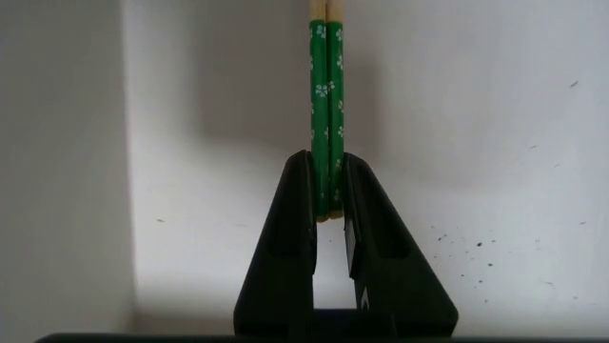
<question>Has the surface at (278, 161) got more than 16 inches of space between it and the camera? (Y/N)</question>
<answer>N</answer>
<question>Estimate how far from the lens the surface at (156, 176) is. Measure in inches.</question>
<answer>7</answer>
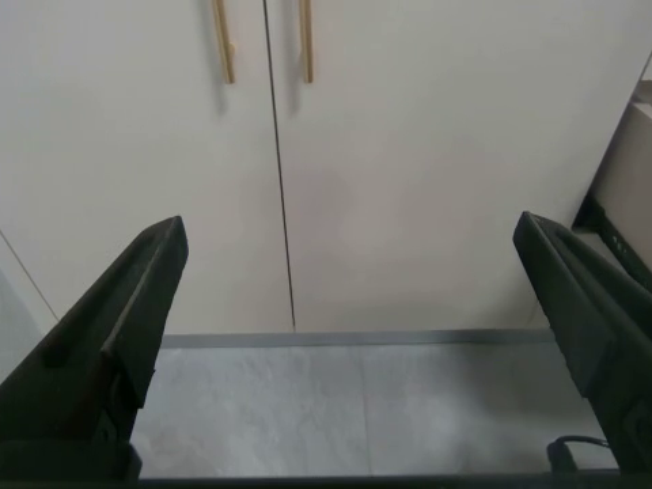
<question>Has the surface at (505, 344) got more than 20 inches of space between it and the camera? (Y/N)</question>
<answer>Y</answer>
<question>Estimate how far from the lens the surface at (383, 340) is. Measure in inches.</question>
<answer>32</answer>
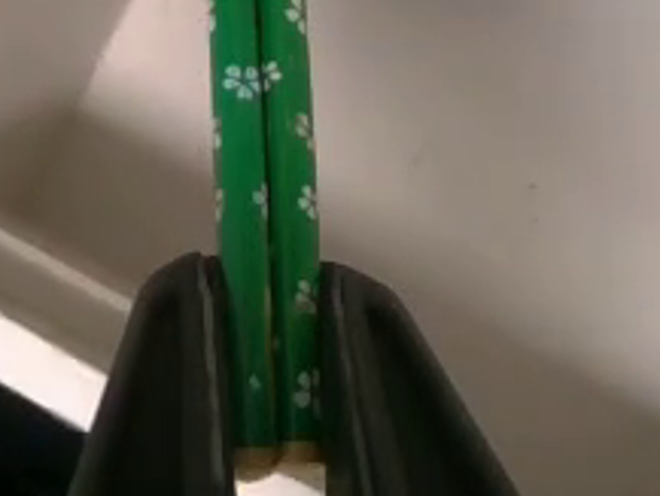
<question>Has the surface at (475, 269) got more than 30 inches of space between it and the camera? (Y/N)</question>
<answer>N</answer>
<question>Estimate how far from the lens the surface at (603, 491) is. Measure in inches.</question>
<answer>18</answer>
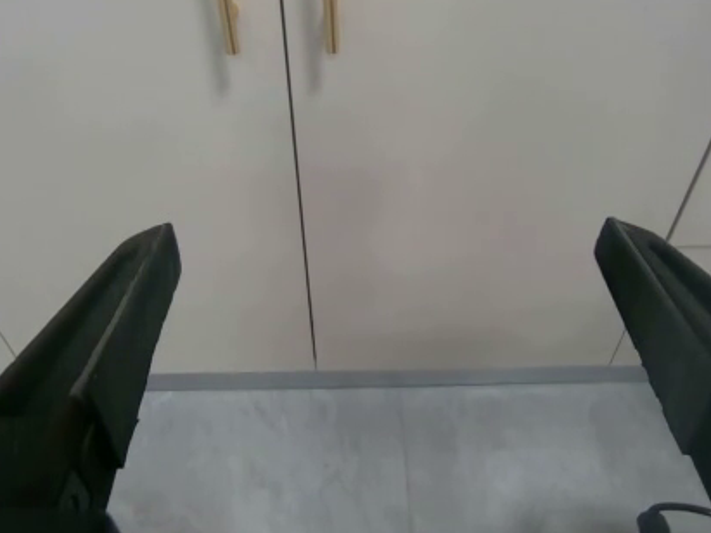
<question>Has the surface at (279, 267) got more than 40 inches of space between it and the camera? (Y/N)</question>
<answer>N</answer>
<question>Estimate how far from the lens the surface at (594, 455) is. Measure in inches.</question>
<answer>30</answer>
